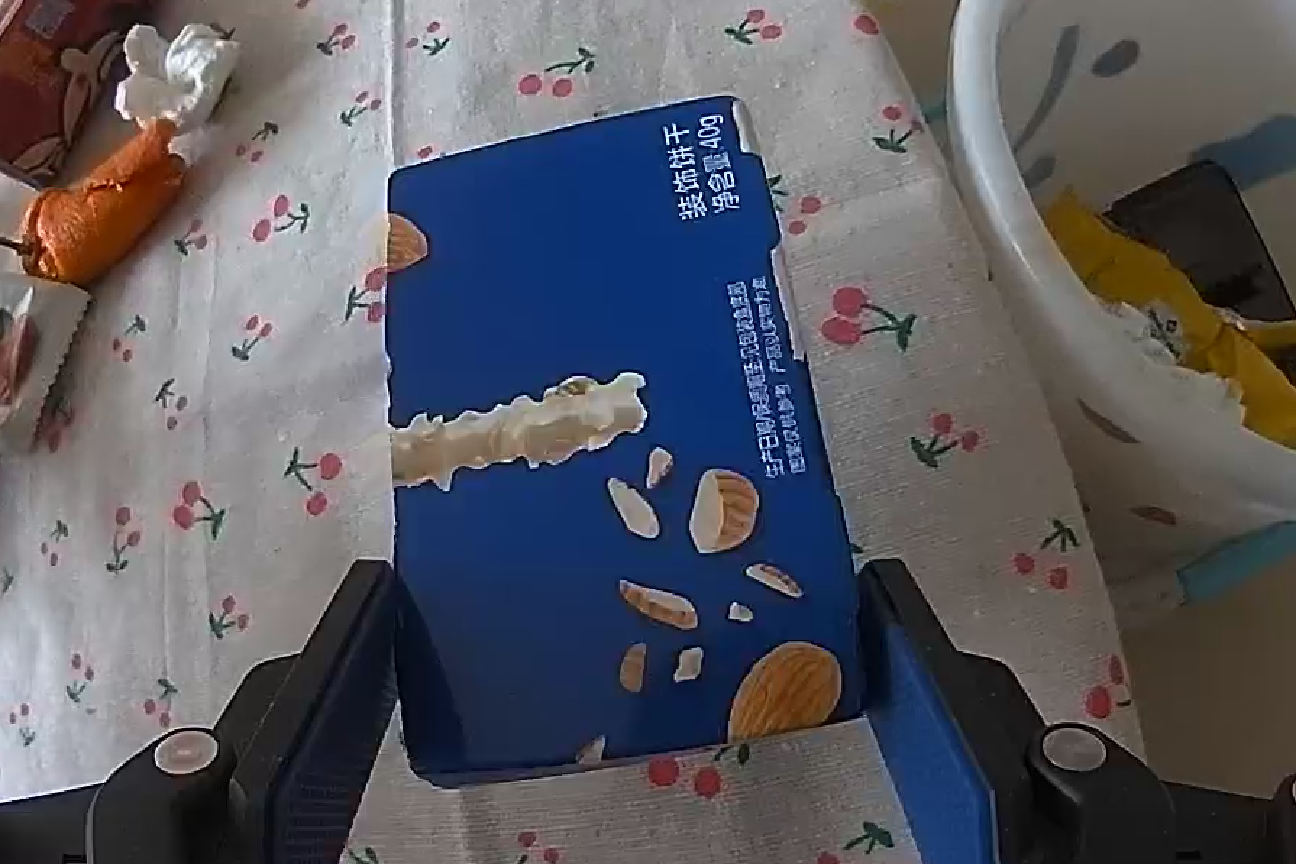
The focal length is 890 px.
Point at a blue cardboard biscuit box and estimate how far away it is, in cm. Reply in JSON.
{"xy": [613, 433], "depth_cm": 11.2}
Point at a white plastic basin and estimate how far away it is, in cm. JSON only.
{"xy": [1264, 187], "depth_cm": 27.9}
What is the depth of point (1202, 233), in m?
0.273
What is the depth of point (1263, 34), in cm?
22.8
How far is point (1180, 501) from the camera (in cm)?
19.4
